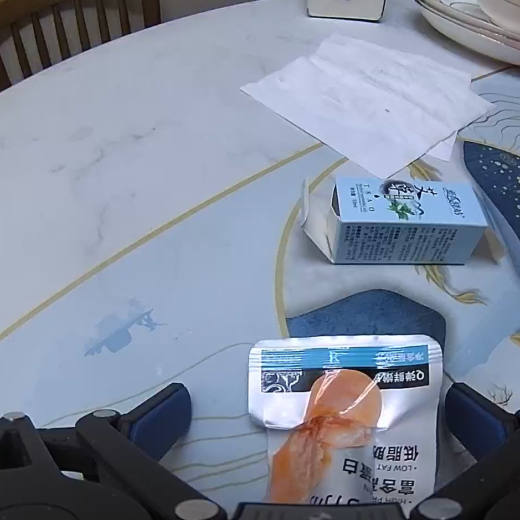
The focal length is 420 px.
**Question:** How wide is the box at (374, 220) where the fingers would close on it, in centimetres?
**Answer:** Maybe 4.0 centimetres.

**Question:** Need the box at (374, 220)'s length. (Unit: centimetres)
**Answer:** I'd put the box at (374, 220) at 8.7 centimetres.

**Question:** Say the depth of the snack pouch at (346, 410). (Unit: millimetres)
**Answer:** It's about 144 millimetres away.

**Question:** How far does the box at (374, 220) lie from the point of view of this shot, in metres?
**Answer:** The box at (374, 220) sits about 0.176 metres away.

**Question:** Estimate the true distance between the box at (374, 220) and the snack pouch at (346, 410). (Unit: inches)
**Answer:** Looks like 3.2 inches.

